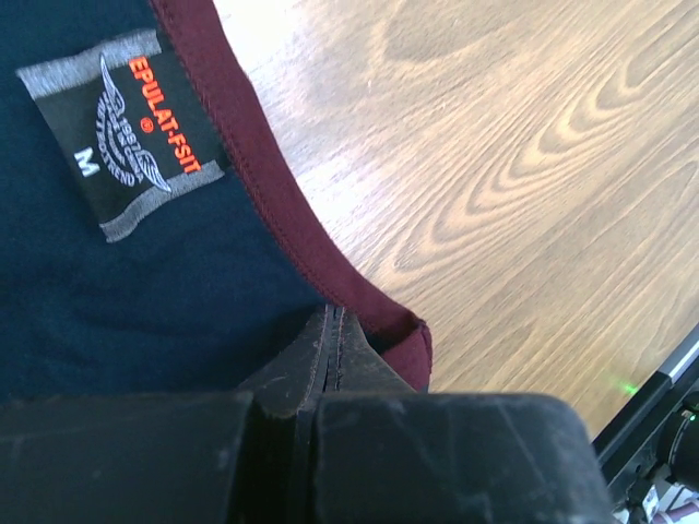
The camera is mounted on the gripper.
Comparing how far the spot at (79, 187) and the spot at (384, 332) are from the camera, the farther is the spot at (384, 332).
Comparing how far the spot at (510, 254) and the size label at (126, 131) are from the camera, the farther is the spot at (510, 254).
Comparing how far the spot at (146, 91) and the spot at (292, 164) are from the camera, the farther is the spot at (292, 164).
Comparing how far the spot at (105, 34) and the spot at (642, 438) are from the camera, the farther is the spot at (642, 438).
